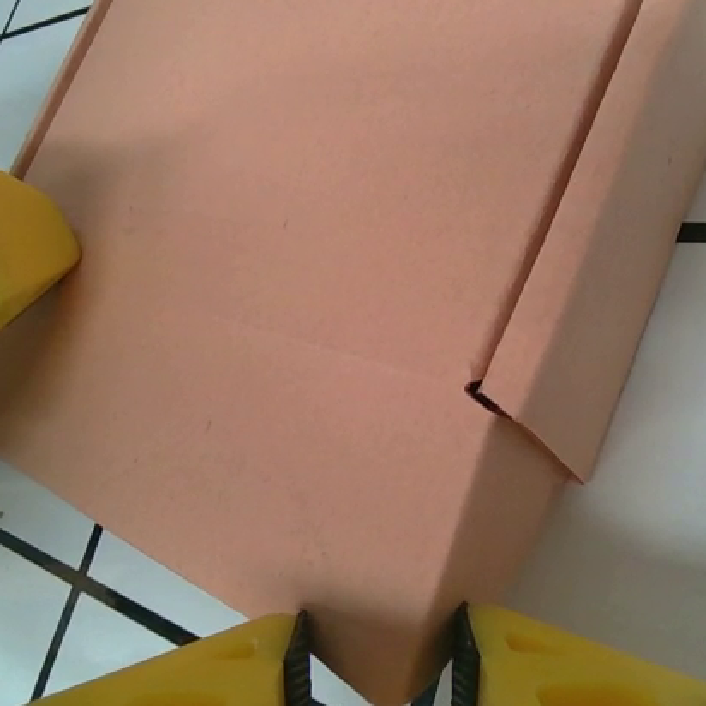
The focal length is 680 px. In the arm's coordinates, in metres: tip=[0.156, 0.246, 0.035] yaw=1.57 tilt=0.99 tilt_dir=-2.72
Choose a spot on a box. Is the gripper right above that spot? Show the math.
Box: pixel (376, 211)
Where the gripper would land: (381, 647)
Gap right in the image ≈ 0.009 m
Gap up in the image ≈ 0.061 m
Image right, in the arm's axes = (cos(yaw), sin(yaw)) = (cos(1.57), sin(1.57)) = (0.001, 1.000)
Image up, in the arm's axes = (-sin(yaw), cos(yaw)) = (-1.000, 0.001)
Move = gap right × image right + gap up × image up = 0.009 × (0.001, 1.000) + 0.061 × (-1.000, 0.001) = (-0.061, 0.009) m
Goal = tip + move = (0.156, 0.246) + (-0.061, 0.009) = (0.095, 0.255) m
Distance to move = √((-0.061)² + 0.009²) = 0.062 m
Lined up (within 0.02 m)? 0.062 ≥ 0.02, so no
